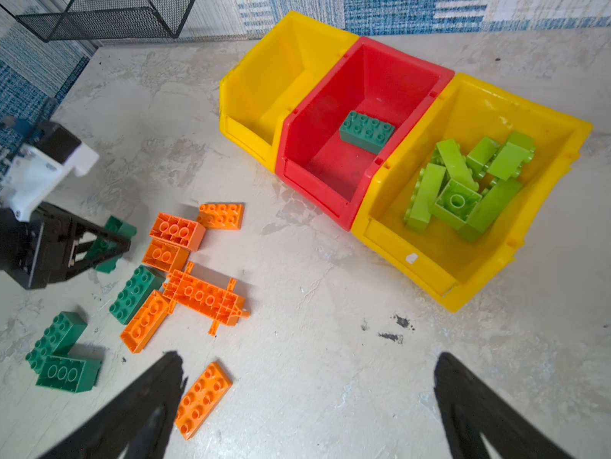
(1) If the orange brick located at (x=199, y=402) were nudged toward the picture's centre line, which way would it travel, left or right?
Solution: right
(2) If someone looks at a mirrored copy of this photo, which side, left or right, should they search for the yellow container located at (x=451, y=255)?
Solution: left
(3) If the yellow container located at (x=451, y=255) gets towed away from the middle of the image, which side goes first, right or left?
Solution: right
